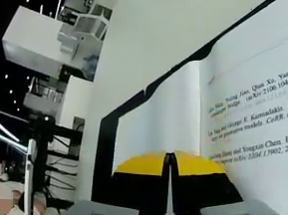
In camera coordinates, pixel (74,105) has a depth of 192.6 cm.
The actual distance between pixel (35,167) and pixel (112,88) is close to 30.1 cm.
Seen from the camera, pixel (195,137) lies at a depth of 12.3 cm.
